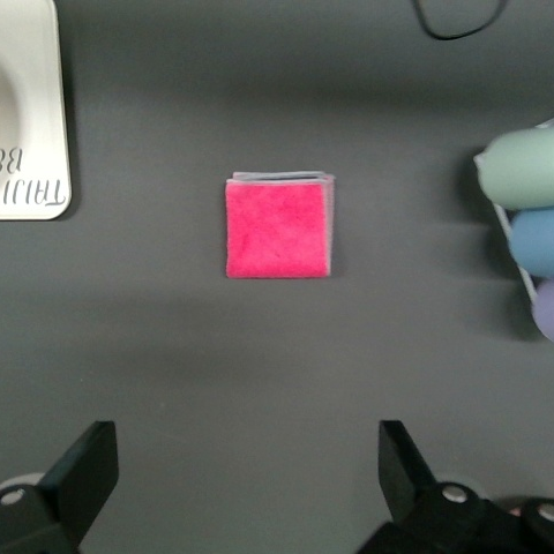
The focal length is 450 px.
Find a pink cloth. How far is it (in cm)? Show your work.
Location: (279, 212)
Edge pixels: (227, 225), (331, 225)
Span in the image = 331 - 227 = 104 px
Actual span ≈ 11.9 cm
Distance = focal length * actual span / span in the image = 450 * 11.9 / 104 = 51.5 cm
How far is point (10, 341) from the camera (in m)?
0.583
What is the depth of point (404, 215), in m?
0.518
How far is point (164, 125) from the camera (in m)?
0.521
